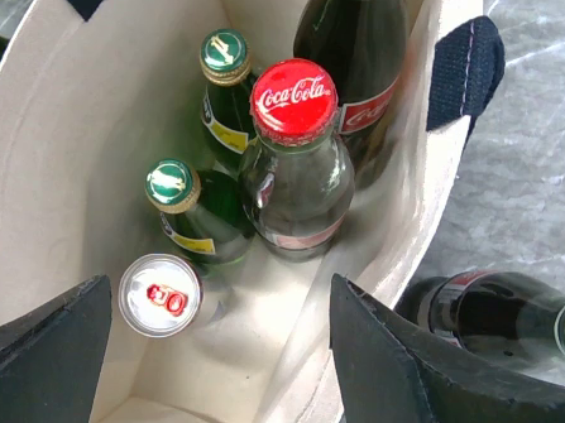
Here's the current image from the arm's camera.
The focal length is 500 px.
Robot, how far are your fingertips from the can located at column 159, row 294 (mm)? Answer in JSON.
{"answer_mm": 162}

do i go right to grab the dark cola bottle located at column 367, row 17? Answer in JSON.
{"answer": true}

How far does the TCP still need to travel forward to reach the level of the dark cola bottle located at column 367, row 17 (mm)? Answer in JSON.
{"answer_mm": 127}

